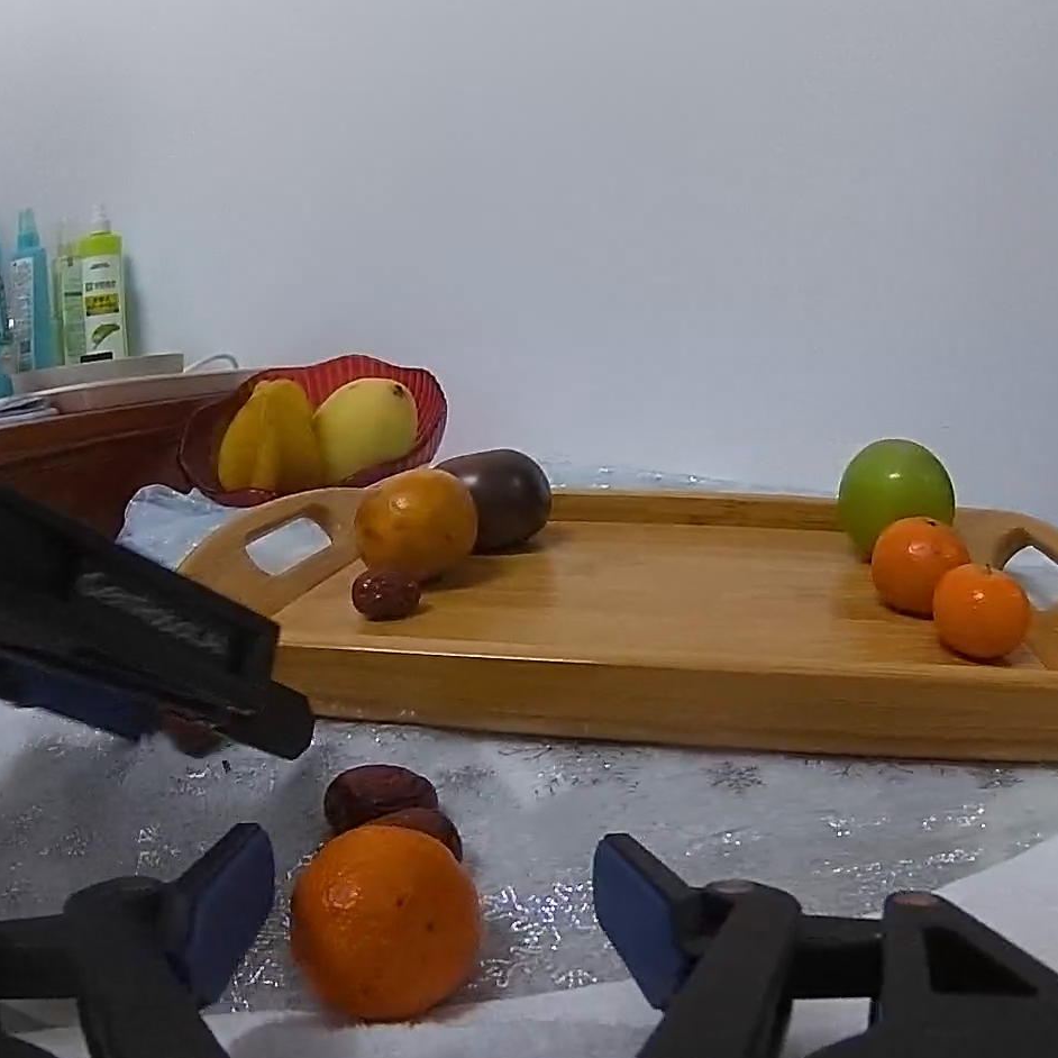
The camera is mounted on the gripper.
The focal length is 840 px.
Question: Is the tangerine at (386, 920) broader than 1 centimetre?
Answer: yes

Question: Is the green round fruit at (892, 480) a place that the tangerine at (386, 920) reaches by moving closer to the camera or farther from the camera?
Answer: farther

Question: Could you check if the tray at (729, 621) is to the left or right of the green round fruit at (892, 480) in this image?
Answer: left

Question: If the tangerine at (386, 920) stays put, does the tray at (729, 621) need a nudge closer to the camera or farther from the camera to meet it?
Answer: closer

